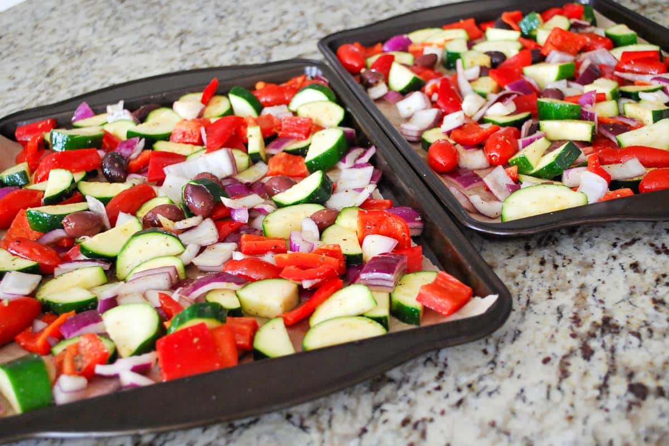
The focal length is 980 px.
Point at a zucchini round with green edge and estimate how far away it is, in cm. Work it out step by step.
Location: (539, 200)
Edge pixels: (502, 207), (586, 195)
Apparent span = √((586 - 502)² + (207 - 195)²) = 85 px
Physical span ≈ 5.1 cm
Depth = focal length · physical span / apparent span = 980 · 5.1 / 85 = 58.8 cm
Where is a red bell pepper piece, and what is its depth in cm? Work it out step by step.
Location: (188, 352)
Edge pixels: (158, 360), (216, 345)
Apparent span = √((216 - 158)² + (360 - 345)²) = 60 px
Physical span ≈ 3.0 cm
Depth = focal length · physical span / apparent span = 980 · 3.0 / 60 = 49.0 cm
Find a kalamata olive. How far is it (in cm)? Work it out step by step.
Location: (163, 212)
Edge pixels: (141, 221), (182, 210)
Apparent span = √((182 - 141)² + (221 - 210)²) = 42 px
Physical span ≈ 2.6 cm
Depth = focal length · physical span / apparent span = 980 · 2.6 / 42 = 60.7 cm
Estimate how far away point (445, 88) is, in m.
0.710
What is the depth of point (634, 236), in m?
0.581
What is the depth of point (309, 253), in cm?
56.1
